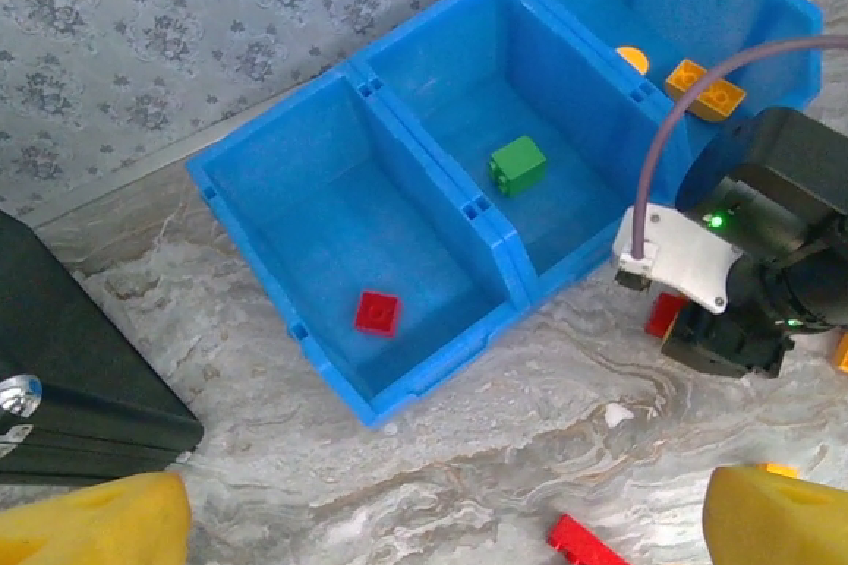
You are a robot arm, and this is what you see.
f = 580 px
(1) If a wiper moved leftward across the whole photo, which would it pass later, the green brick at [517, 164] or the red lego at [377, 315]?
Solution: The red lego.
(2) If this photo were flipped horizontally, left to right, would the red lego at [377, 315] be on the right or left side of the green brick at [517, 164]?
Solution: Right.
